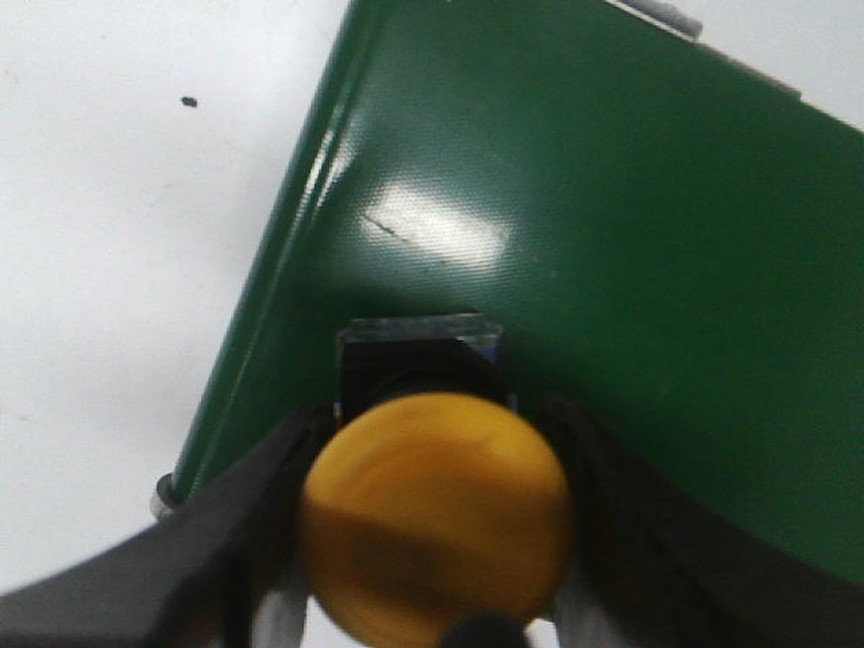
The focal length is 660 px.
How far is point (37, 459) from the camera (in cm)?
22.1
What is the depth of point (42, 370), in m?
0.217
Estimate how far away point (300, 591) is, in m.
0.105
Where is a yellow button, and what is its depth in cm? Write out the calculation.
Location: (436, 505)
Endpoints: (301, 551), (566, 483)
Size in the image = sqrt((566 - 301)**2 + (551 - 483)**2) = 274 px
Actual size ~ 3.9 cm
Distance = focal length * actual size / size in the image = 660 * 3.9 / 274 = 9.4 cm
